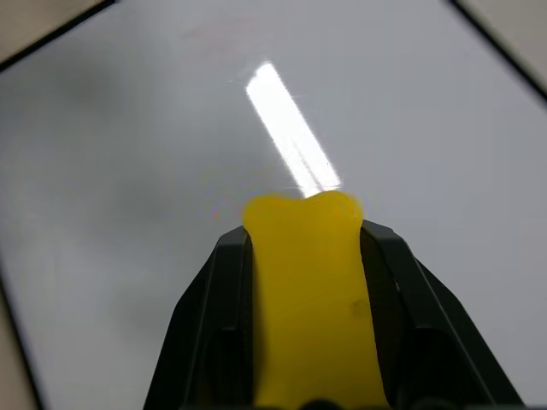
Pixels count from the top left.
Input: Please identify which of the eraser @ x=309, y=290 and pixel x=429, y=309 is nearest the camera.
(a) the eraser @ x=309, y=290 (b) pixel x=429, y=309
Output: b
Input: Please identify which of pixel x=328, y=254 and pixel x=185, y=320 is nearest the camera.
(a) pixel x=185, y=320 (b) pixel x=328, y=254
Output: a
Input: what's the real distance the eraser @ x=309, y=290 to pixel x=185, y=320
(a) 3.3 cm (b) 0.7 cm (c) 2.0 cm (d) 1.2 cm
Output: a
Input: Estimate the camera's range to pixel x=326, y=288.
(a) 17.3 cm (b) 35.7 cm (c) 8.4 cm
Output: c
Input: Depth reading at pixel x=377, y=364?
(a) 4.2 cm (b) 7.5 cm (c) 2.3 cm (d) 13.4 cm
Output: b
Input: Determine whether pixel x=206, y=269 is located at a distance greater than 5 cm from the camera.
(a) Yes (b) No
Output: a
